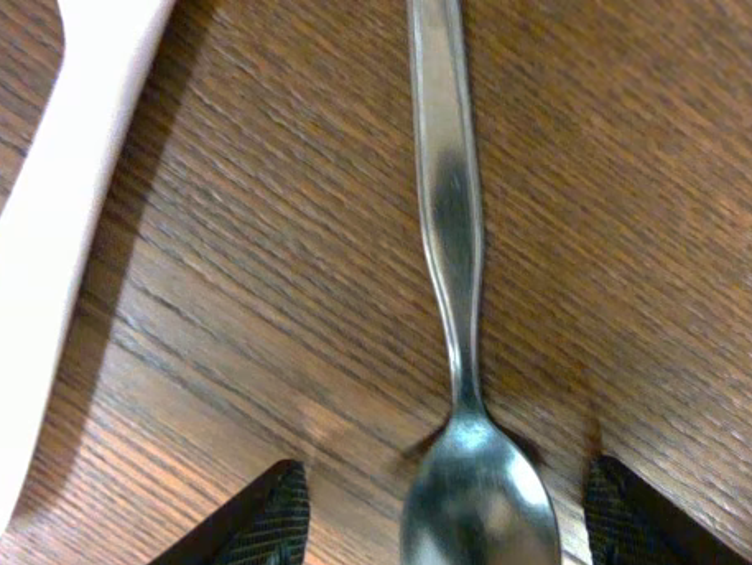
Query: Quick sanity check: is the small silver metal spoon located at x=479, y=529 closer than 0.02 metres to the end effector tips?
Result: Yes
